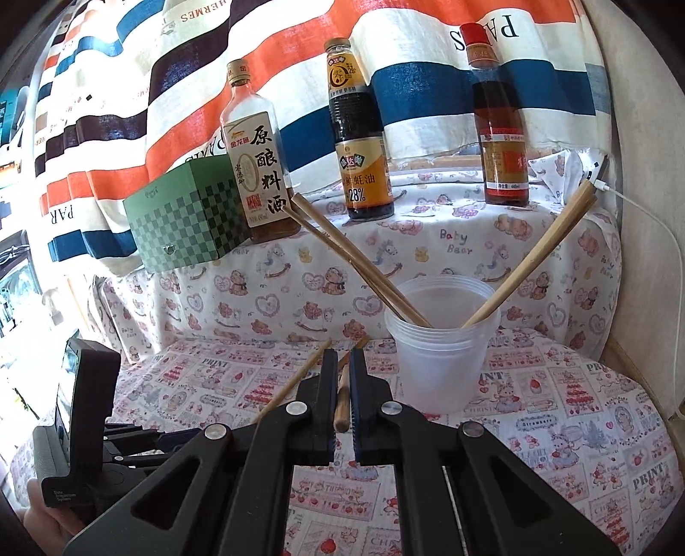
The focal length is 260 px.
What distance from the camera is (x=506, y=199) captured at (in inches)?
10.29

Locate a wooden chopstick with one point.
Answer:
[343,398]

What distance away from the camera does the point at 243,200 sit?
0.969 feet

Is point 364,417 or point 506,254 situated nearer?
point 364,417

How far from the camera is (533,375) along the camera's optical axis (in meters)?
0.214

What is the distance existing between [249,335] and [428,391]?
269 mm

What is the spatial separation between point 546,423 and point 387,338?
22.3 centimetres

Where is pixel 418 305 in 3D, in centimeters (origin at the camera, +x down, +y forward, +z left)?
(1.6, 24.1, -7.2)

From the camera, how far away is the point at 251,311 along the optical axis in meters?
0.349

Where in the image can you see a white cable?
(673,239)

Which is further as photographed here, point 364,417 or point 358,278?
point 358,278

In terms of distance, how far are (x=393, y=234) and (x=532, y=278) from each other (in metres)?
0.183

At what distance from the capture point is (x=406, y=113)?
216mm

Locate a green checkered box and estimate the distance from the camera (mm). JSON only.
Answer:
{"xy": [184, 218], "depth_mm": 282}

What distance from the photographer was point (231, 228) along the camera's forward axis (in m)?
0.327

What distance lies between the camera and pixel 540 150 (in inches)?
8.55

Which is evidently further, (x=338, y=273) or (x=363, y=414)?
(x=338, y=273)

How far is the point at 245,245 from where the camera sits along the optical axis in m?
0.328

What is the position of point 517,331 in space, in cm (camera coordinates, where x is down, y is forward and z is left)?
(5.6, 28.5, -22.8)

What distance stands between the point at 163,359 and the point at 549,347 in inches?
22.91

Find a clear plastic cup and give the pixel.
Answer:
[441, 342]
